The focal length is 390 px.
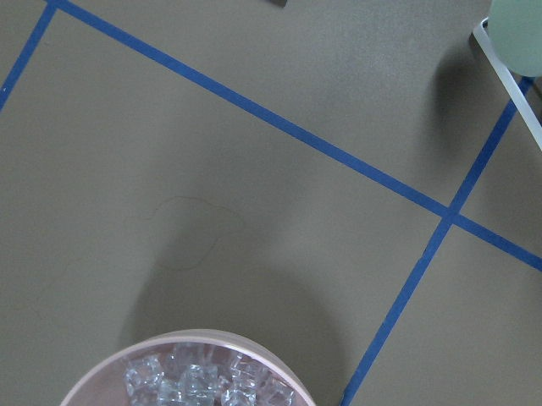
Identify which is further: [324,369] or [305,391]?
[324,369]

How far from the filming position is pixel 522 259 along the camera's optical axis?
1.109ft

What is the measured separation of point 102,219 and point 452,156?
31.2cm

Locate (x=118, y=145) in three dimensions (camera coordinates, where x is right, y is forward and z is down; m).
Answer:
(-0.136, 0.349, -0.050)

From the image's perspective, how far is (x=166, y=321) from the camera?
0.350 metres

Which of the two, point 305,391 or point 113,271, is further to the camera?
point 113,271

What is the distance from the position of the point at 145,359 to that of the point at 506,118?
36.2cm

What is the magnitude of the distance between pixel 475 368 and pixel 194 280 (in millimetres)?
258

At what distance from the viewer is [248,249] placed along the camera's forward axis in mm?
346

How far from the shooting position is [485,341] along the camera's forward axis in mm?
340

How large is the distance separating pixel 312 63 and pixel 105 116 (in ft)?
0.621

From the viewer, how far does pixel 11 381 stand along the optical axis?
35.4 centimetres

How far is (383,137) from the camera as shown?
1.117ft

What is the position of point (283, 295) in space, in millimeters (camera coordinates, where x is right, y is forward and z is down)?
(10, 345, 83)

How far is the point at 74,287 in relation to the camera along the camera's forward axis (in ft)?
1.154

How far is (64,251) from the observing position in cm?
35.2

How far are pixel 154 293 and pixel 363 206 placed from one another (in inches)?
7.90

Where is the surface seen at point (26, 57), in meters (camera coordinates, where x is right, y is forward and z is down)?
(-0.221, 0.351, -0.130)

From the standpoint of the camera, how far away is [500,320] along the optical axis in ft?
1.113

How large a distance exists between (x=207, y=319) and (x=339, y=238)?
5.39 inches
